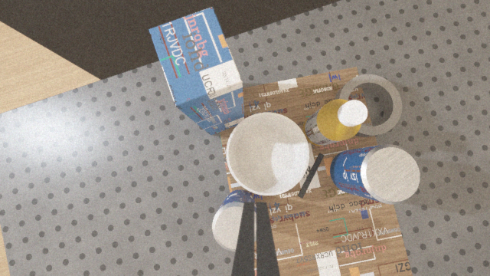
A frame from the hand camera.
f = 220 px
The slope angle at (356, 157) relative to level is 90 deg.
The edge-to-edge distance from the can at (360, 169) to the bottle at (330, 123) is 2.3 cm.
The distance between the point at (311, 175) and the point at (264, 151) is 9.0 cm.
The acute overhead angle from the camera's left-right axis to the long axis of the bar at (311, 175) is 61 deg.
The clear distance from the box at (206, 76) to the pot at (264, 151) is 0.5 cm.
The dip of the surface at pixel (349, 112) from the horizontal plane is 0 deg.
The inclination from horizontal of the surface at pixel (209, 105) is 90 deg.
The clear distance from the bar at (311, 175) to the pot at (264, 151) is 2.8 cm.
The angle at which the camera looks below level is 83 deg.
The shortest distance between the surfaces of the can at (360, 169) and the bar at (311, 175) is 1.6 cm.
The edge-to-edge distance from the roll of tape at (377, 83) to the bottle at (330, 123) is 0.8 cm.
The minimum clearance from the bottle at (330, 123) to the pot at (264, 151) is 1.5 cm.
